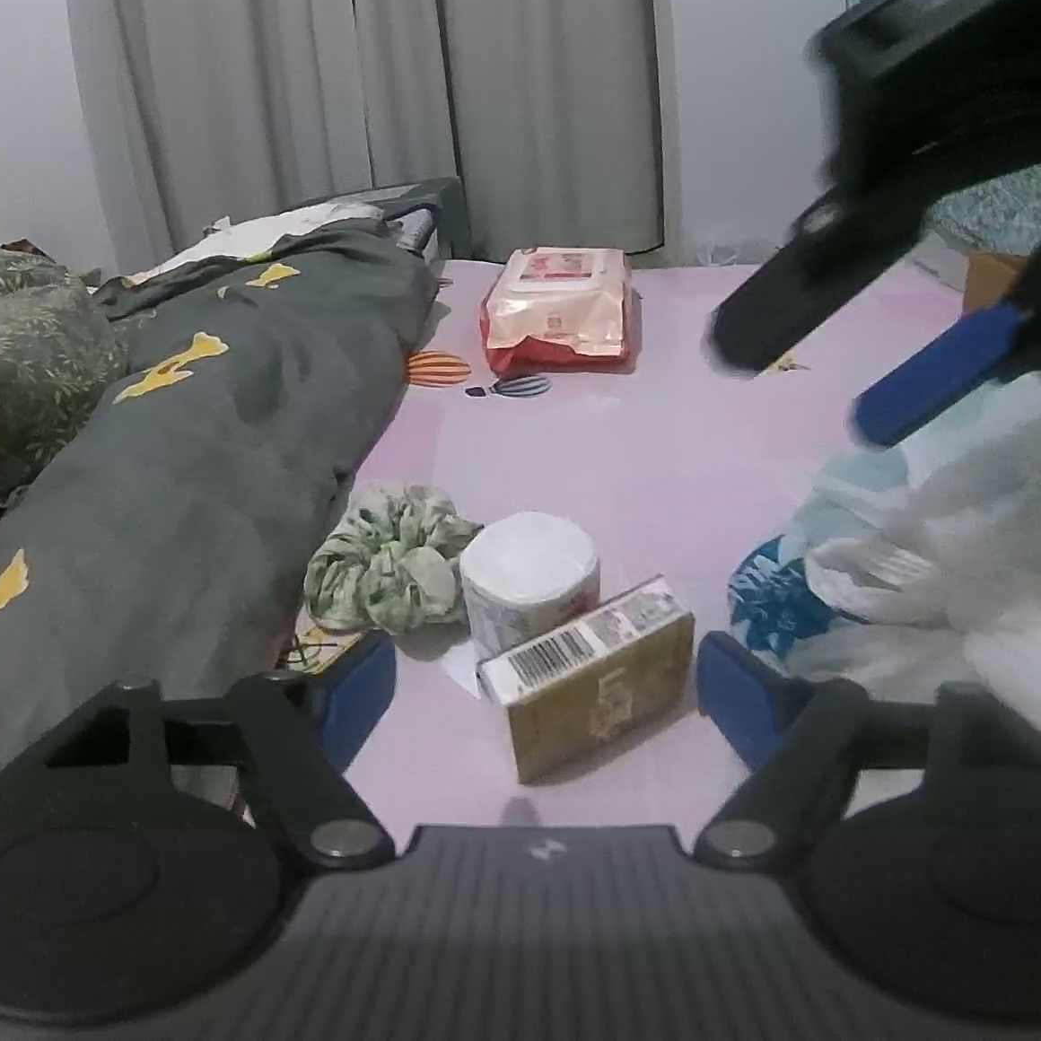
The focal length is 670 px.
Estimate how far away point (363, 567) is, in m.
0.29
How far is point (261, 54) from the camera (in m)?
1.99
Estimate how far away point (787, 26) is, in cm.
168.6
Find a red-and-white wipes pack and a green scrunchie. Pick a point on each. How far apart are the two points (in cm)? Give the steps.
Red-and-white wipes pack: at (561, 305), depth ≈ 50.0 cm
Green scrunchie: at (386, 569), depth ≈ 28.2 cm
Offset in the image plane ≈ 18.9 cm
Depth offset = 50.0 − 28.2 = 21.8 cm
Total distance = √(offset in the image plane² + depth offset²) = √(18.9² + 21.8²) = 28.9 cm
